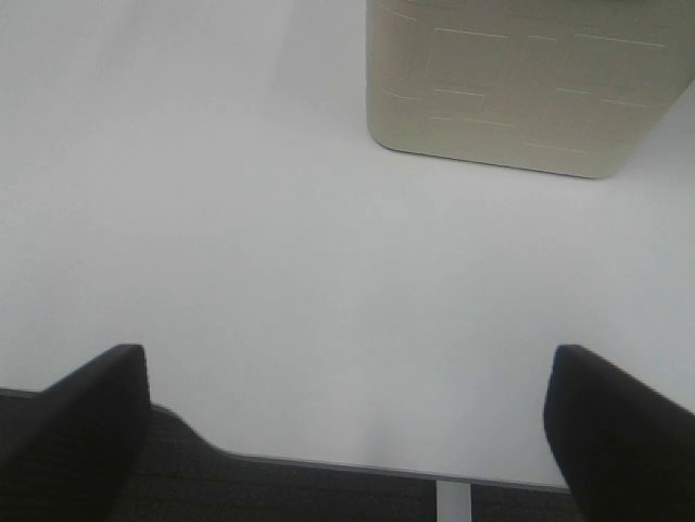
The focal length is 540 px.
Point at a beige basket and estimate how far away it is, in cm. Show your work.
Pixel: (521, 87)
Opposite edges: (366, 89), (685, 89)
Size in the image = 685 - 366 = 319 px
Actual size ≈ 17.6 cm
Distance from the camera = focal length * actual size / size in the image = 540 * 17.6 / 319 = 29.8 cm
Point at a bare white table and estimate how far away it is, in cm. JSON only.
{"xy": [272, 218], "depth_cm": 35.7}
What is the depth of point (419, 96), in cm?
33.0
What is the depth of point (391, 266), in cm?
34.0
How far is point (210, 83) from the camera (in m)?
0.422
